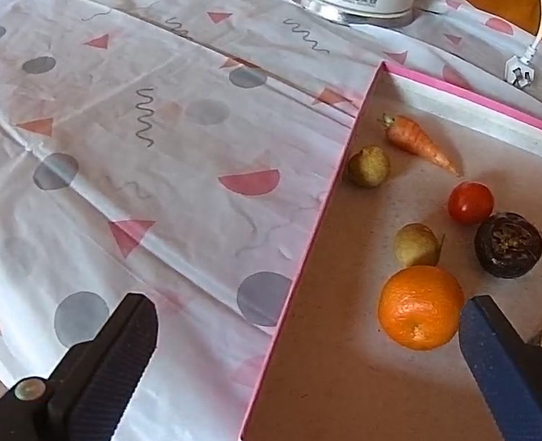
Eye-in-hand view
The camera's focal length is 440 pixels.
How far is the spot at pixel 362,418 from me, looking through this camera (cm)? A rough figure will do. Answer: approximately 18 centimetres
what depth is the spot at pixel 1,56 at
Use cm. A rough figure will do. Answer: approximately 32 centimetres
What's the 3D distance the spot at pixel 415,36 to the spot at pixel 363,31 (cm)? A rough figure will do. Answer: approximately 6 centimetres
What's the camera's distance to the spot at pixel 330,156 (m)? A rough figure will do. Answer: approximately 0.29 metres
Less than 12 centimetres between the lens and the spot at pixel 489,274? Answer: no
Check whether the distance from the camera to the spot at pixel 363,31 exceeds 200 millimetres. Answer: yes
